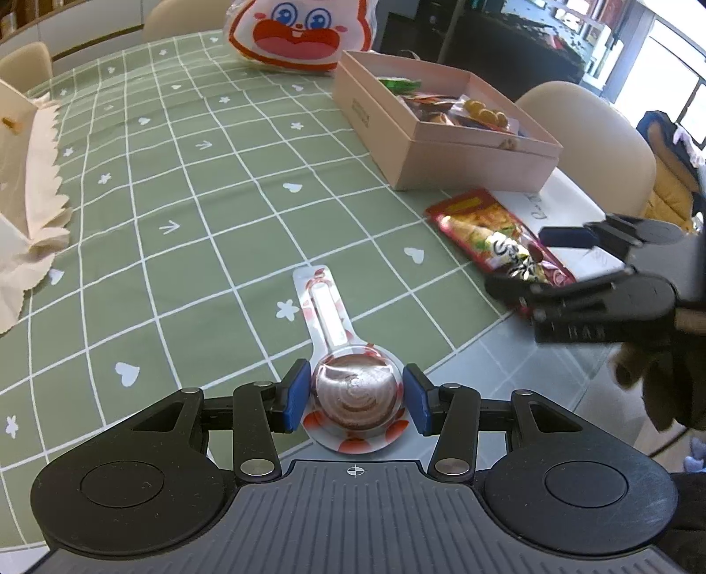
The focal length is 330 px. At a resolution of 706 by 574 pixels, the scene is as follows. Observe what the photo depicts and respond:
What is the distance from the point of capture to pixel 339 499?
0.05 m

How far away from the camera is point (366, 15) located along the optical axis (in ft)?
1.14

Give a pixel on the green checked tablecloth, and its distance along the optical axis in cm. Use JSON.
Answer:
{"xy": [185, 186], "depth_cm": 23.0}

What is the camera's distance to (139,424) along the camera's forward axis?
67 millimetres

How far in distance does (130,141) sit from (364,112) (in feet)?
0.80

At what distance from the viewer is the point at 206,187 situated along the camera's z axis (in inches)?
9.16

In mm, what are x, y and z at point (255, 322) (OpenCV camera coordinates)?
(-55, 17, 178)

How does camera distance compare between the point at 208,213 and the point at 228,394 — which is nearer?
the point at 228,394

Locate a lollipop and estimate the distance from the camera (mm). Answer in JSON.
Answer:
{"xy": [358, 393], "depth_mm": 136}

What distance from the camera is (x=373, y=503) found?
52mm

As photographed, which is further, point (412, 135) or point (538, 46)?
point (538, 46)

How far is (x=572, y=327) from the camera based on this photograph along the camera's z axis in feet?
0.47

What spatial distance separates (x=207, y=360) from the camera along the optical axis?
15.9 centimetres

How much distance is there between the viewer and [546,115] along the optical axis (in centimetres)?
58.2

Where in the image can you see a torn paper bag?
(31,186)

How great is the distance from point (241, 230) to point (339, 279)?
0.250 ft

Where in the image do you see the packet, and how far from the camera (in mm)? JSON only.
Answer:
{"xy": [481, 221], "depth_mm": 238}

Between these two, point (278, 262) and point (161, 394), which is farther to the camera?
point (278, 262)

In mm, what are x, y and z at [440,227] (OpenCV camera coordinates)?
(66, -49, 242)

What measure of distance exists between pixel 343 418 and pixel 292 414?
41 millimetres

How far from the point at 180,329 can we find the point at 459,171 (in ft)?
0.83
